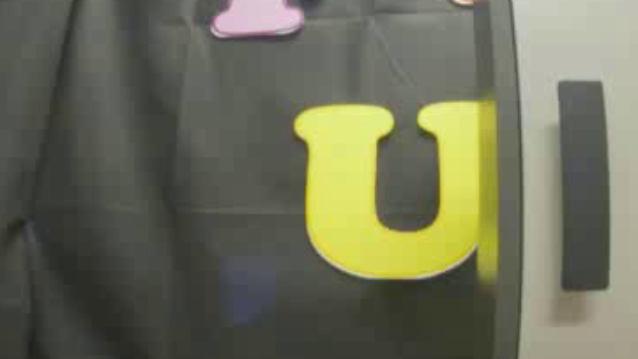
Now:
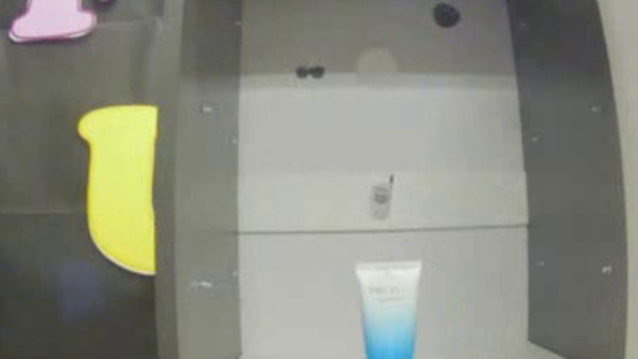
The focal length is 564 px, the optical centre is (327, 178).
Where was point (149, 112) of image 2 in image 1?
[375, 112]
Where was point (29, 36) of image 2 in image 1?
[233, 32]
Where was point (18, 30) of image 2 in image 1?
[220, 26]
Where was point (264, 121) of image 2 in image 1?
hidden
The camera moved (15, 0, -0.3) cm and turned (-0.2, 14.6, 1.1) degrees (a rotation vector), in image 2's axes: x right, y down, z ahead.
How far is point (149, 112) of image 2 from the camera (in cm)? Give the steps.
Match in image 1: (375, 112)
Lens distortion: too large to triangulate
Estimated depth ≈ 98.8 cm
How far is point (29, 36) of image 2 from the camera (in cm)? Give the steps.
Match in image 1: (233, 32)
Lens distortion: too large to triangulate
Estimated depth ≈ 102.1 cm
